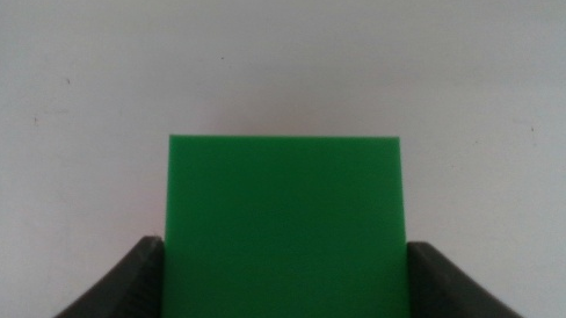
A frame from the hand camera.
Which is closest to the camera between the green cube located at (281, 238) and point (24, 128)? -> The green cube located at (281, 238).
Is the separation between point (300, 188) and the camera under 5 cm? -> No.
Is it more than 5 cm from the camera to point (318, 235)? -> Yes.
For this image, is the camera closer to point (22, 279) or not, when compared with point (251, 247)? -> No.
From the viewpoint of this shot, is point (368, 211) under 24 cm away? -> Yes.
